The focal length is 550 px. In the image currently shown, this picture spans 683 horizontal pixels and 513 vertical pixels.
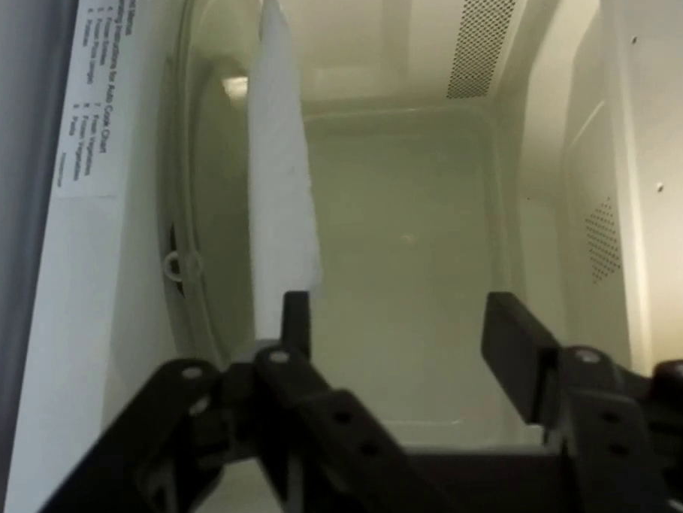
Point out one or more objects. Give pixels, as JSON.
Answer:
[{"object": "clear glass turntable", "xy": [220, 174]}]

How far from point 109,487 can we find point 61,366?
0.347 ft

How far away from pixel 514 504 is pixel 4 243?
0.183 m

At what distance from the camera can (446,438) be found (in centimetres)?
43.9

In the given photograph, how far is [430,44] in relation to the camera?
0.418m

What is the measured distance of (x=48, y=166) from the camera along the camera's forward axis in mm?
209

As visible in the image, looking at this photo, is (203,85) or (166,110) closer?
(166,110)

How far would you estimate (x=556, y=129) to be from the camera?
379 mm

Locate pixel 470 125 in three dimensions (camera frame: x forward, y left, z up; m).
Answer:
(0.492, -0.112, 0.114)

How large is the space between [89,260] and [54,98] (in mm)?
80

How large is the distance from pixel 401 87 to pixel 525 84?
0.358ft

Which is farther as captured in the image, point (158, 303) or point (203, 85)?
point (203, 85)

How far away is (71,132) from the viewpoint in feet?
0.643

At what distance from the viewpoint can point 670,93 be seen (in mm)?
207

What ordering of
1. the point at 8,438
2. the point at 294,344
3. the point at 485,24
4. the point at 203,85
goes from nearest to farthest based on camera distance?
1. the point at 294,344
2. the point at 8,438
3. the point at 203,85
4. the point at 485,24

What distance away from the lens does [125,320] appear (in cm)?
19.1

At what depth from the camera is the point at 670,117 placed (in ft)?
0.679

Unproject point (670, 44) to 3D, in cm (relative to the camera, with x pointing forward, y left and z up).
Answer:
(20.6, -11.6, 7.5)
